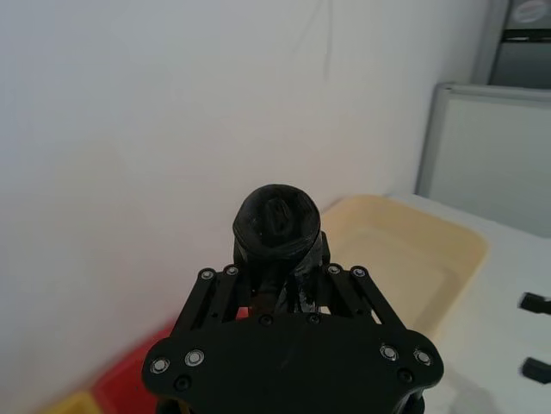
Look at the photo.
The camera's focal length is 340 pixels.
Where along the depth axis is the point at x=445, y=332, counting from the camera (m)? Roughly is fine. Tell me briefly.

Roughly 0.50 meters.

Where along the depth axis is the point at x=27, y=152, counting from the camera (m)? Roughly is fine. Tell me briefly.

Roughly 0.27 meters.

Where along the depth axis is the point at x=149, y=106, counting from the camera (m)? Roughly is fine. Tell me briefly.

Roughly 0.33 meters.

